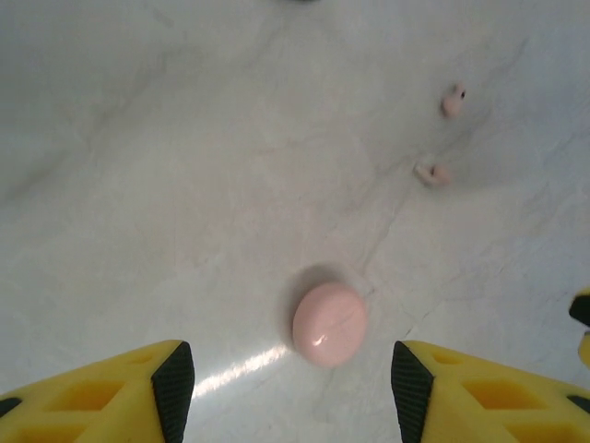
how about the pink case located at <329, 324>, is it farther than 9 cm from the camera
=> yep
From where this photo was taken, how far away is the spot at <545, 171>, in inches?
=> About 15.2 in.
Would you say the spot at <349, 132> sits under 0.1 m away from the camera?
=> nope
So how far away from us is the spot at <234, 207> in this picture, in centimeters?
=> Looks like 19.1 cm.
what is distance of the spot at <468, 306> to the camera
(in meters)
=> Its depth is about 0.318 m.
